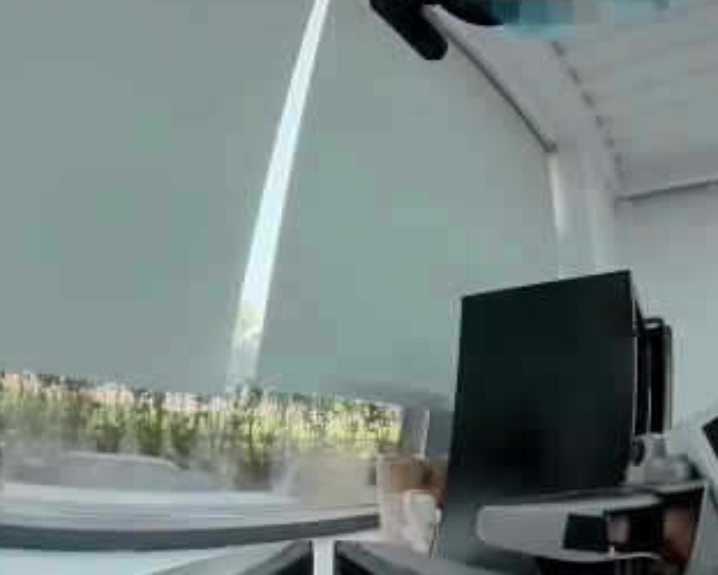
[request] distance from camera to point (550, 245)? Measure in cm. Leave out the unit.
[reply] 198
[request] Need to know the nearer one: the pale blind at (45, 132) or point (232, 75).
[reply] pale blind at (45, 132)
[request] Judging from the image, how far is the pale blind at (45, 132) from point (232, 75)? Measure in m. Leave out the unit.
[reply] 0.46
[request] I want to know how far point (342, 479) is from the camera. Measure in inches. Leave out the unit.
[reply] 39
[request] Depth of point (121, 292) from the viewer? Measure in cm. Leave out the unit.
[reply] 58
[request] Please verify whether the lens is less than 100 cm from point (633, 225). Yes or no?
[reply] no
